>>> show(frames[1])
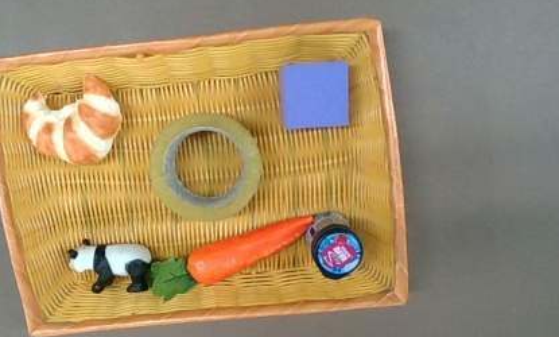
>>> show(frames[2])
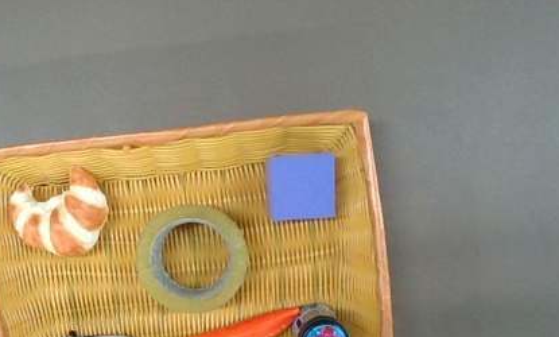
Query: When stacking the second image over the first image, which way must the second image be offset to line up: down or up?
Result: up
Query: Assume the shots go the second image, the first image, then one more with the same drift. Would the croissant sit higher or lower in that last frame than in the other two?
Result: higher
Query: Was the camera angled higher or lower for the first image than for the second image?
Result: lower
